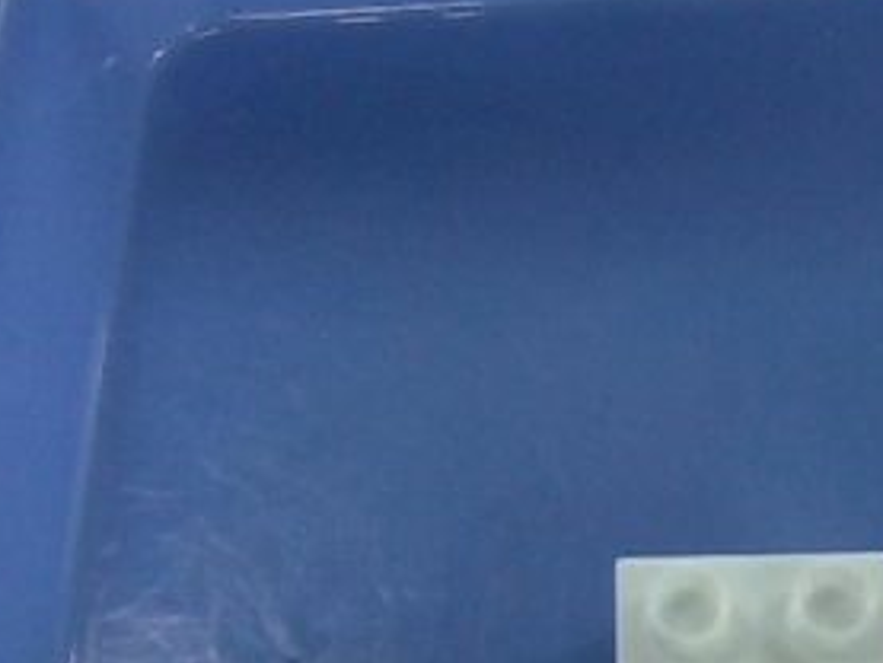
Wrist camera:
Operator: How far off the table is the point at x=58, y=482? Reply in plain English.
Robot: Relative to the table, the height of the point at x=58, y=482 is 0.0 cm.
